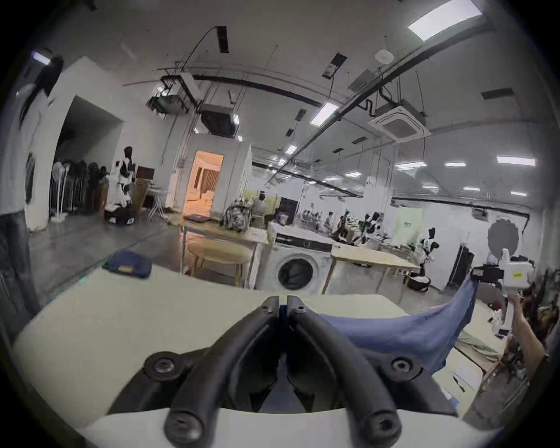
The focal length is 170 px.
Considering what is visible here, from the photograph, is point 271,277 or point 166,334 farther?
point 271,277

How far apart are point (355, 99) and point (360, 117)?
3303 millimetres

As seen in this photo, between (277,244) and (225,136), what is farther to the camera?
(225,136)

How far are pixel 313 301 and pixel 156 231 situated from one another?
3.338 meters

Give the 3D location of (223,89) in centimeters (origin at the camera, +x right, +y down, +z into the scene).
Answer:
(-237.9, -562.6, 517.2)

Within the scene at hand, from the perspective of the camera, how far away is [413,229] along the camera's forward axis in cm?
401.6

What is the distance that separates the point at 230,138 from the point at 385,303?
6.680 metres

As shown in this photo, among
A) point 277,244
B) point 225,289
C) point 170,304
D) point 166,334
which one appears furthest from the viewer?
point 277,244

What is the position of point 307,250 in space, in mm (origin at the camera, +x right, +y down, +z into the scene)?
(250, 236, 1502)

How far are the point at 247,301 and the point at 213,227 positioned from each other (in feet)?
2.984

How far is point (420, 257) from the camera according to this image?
10.050ft

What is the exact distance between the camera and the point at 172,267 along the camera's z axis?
1789 mm

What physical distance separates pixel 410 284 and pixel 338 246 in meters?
2.757

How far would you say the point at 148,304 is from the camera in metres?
0.497

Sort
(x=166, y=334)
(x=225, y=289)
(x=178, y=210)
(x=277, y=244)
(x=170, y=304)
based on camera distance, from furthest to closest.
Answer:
(x=178, y=210) → (x=277, y=244) → (x=225, y=289) → (x=170, y=304) → (x=166, y=334)

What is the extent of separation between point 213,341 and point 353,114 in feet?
23.730

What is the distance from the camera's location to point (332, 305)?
94.3 cm

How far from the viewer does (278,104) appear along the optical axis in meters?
5.845

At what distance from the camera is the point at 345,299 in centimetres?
105.6

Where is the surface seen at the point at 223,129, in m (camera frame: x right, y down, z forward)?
(-1.993, -3.316, 4.989)

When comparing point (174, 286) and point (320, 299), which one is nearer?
point (174, 286)

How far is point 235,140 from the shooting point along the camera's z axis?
5739mm

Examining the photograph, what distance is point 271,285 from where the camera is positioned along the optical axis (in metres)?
1.515
